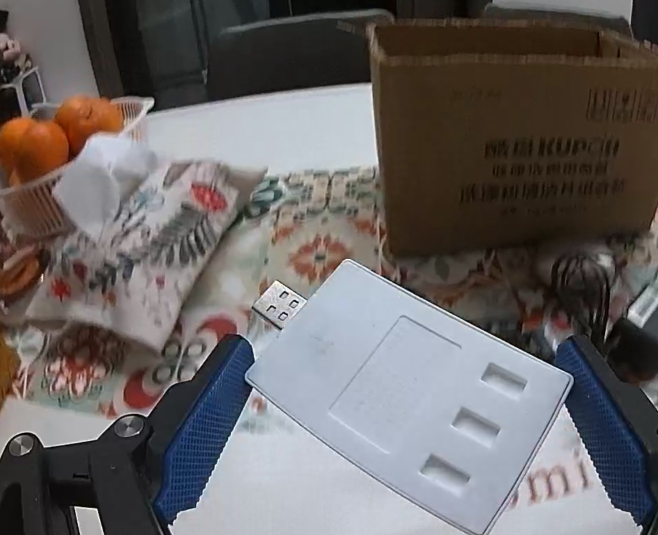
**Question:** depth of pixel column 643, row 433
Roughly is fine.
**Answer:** 6 cm

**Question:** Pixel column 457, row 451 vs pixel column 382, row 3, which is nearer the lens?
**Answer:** Pixel column 457, row 451

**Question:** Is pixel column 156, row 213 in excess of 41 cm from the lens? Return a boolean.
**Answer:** False

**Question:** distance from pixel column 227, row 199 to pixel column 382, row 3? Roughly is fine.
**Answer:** 248 cm

